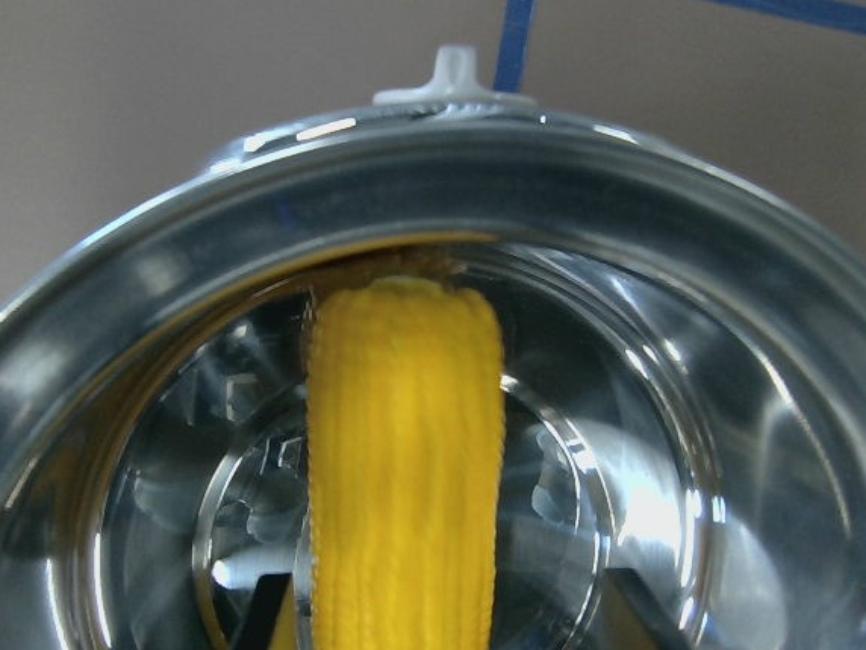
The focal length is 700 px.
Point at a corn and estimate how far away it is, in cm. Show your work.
Location: (404, 355)
Edges: (311, 494), (497, 494)
Apparent size = 497 − 311 = 186 px
Real size ≈ 4.6 cm
Depth = focal length × real size / apparent size = 700 × 4.6 / 186 = 17.3 cm
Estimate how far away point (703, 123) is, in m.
0.26
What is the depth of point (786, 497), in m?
0.18
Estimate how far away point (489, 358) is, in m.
0.17
